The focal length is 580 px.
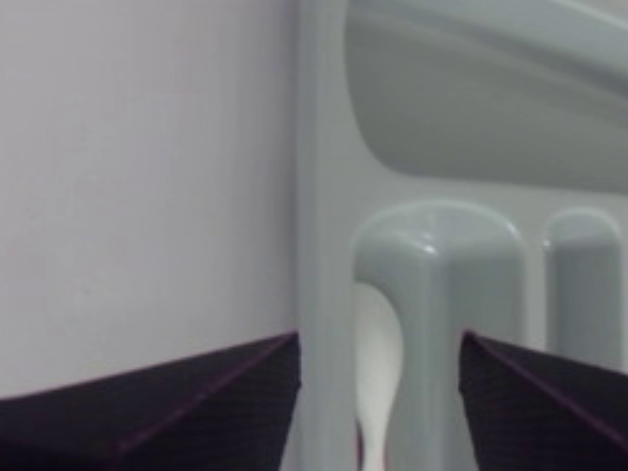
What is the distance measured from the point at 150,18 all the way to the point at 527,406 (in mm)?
145

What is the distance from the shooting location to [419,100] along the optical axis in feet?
0.67

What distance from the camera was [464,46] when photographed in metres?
0.22

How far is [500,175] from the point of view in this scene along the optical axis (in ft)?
0.72

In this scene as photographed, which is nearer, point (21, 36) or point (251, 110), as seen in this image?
point (21, 36)

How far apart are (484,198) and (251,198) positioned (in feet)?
0.23

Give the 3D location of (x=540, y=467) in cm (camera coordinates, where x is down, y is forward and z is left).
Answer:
(3.8, 8.2, -3.5)

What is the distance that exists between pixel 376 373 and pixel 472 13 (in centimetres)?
13.4

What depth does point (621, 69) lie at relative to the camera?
0.25 meters

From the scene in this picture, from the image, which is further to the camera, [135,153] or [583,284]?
[583,284]

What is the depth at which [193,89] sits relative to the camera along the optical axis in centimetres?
16.6

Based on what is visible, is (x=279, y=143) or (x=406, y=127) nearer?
(x=279, y=143)

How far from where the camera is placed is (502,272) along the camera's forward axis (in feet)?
0.57

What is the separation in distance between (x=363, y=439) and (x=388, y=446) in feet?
0.04

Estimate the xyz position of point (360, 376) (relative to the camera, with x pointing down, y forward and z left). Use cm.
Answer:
(4.4, 17.8, -1.4)

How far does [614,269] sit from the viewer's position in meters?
0.19

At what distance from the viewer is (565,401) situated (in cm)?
7.5
